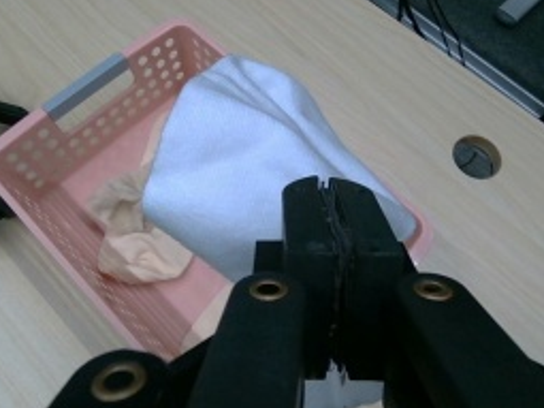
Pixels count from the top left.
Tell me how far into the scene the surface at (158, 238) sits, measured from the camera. 0.408 m
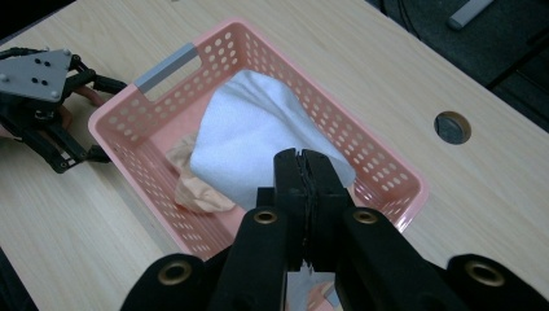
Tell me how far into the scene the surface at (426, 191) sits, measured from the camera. 0.265 m
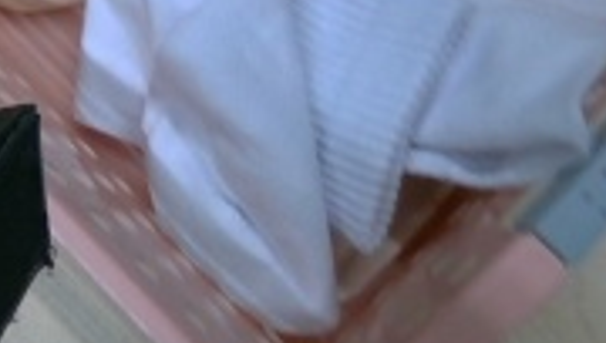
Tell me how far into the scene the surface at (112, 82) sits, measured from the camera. 0.210 m
